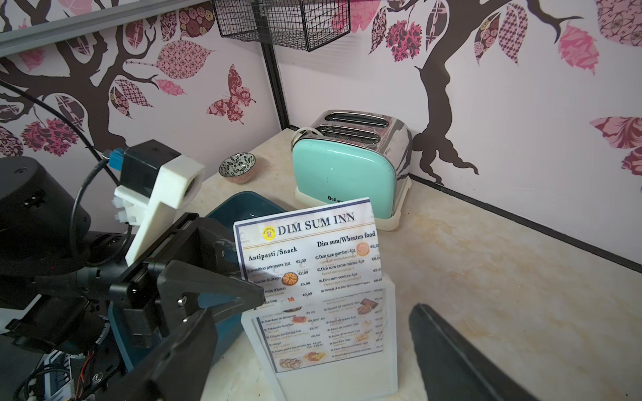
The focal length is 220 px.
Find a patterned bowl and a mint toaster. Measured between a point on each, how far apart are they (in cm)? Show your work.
Patterned bowl: at (230, 166), depth ≈ 74.8 cm
Mint toaster: at (351, 153), depth ≈ 44.6 cm
Difference in the image plane ≈ 34.9 cm
Depth difference = 74.8 − 44.6 = 30.2 cm
Distance = √(difference in the image plane² + depth difference²) = √(34.9² + 30.2²) = 46.2 cm
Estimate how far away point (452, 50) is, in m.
0.462
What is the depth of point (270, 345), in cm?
25.8
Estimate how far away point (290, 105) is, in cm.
90.7
